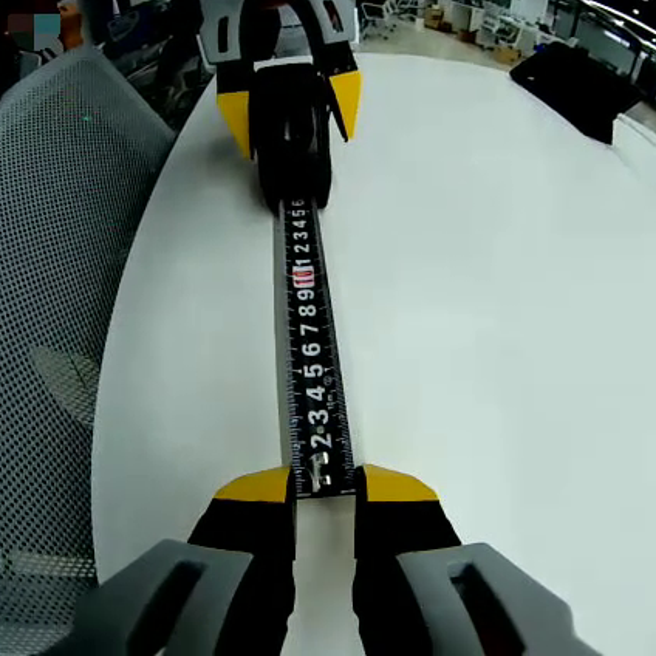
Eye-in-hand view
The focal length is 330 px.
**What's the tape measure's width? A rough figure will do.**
It measures about 2 centimeters.

